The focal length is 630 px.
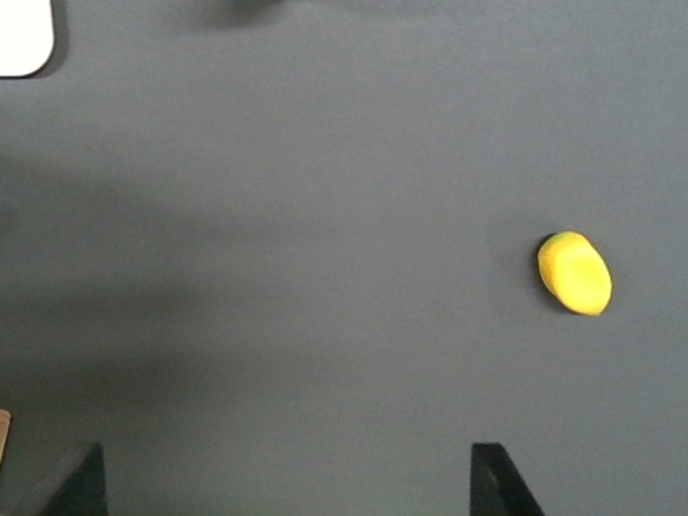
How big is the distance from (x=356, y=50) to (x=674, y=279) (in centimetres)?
37.8

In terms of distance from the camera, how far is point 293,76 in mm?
547

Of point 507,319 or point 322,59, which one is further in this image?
point 507,319

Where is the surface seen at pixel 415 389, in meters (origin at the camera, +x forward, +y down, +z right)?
(0.630, 0.131, 0.071)

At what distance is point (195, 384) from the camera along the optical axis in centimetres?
61.5

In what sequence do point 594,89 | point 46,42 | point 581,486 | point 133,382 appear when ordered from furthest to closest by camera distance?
point 581,486, point 133,382, point 594,89, point 46,42

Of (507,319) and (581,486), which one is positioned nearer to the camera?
(507,319)

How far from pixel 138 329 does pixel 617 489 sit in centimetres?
52.5

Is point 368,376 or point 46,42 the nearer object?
point 46,42

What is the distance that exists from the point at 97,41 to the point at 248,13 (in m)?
0.134

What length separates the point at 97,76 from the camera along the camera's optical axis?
1.762 feet

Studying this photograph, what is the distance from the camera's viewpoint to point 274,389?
2.038 feet

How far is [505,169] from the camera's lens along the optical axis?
22.85 inches

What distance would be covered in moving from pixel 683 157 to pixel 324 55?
34.7 centimetres

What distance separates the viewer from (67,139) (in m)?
0.549

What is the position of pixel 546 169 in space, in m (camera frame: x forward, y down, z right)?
(0.583, -0.083, 0.187)

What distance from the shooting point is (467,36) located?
0.548 m

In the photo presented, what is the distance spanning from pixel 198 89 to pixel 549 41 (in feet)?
1.033

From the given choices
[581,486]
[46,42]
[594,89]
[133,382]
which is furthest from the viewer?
[581,486]

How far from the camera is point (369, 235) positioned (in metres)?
0.588

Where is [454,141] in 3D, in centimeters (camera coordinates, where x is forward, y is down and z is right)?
(57.1, -10.7, 10.0)

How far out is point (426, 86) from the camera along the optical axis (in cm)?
55.7

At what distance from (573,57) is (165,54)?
362 millimetres
